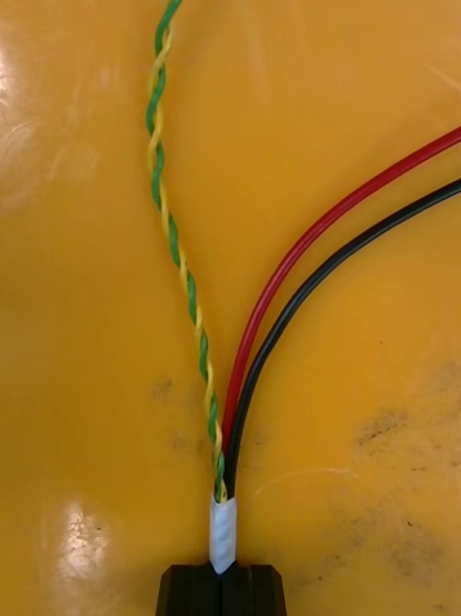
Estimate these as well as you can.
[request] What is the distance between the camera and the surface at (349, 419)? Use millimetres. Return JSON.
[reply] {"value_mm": 89}
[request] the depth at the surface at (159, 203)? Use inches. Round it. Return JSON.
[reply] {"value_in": 3}
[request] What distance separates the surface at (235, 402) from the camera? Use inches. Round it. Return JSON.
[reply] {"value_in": 3}
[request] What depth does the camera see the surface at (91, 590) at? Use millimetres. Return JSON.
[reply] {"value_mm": 100}
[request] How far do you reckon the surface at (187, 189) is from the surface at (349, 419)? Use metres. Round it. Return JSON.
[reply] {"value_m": 0.05}
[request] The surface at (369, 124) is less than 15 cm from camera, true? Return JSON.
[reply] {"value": true}
